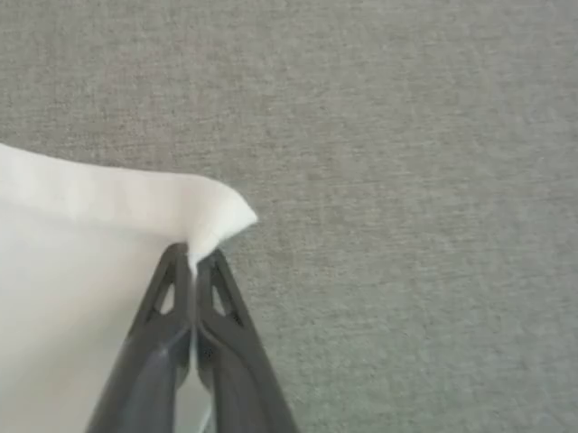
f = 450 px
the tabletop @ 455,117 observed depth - 14.3 centimetres
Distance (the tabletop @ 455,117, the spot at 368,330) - 6.8 centimetres
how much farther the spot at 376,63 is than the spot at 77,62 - 2.3 centimetres
